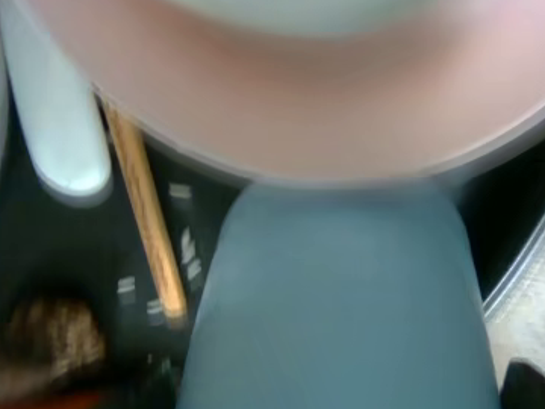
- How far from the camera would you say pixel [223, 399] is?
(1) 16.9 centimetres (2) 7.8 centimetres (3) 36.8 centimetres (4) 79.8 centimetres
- 2
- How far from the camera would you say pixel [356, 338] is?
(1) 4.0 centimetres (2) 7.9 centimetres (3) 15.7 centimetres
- 2
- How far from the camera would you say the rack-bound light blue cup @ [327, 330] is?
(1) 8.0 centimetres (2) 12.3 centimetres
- 1
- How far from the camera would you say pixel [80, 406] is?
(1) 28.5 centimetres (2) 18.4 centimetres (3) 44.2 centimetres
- 2
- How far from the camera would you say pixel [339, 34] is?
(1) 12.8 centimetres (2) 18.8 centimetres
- 1
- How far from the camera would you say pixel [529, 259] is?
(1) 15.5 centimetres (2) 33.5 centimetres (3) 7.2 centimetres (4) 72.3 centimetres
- 1
